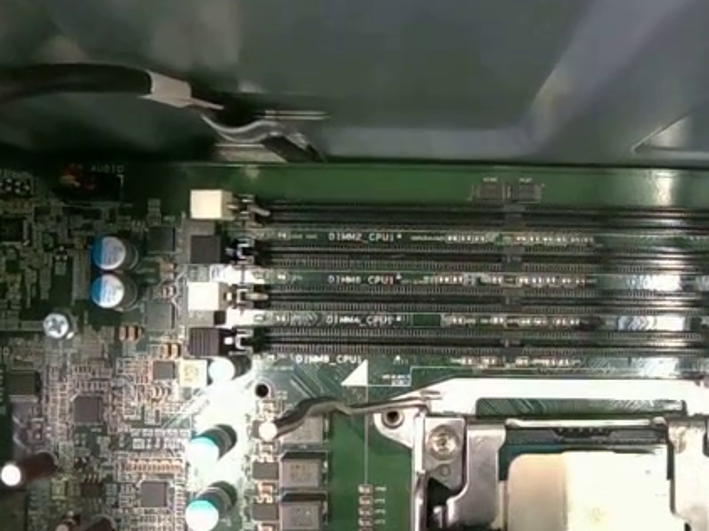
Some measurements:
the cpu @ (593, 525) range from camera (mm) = 153
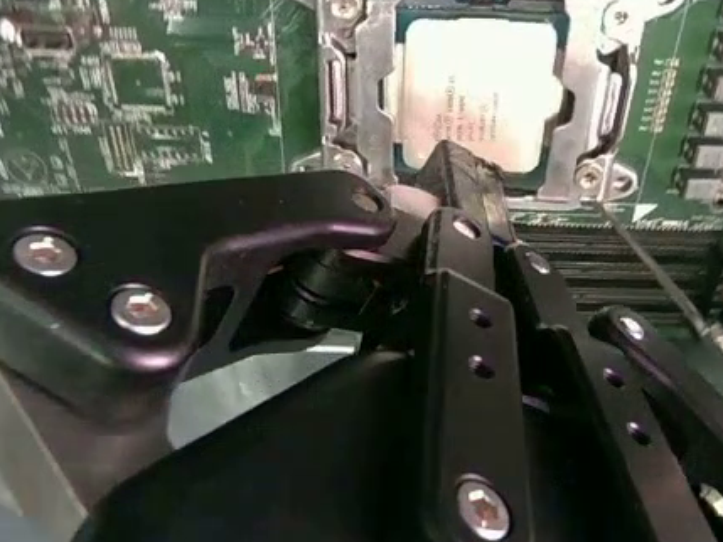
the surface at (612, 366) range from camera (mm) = 97
